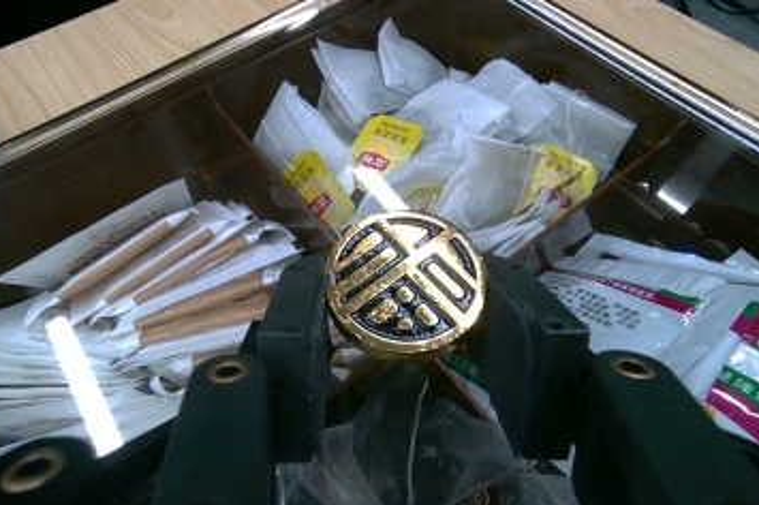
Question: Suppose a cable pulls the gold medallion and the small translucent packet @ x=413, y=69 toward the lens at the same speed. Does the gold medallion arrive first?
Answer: yes

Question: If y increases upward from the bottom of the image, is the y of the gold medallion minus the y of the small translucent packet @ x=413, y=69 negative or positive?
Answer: negative

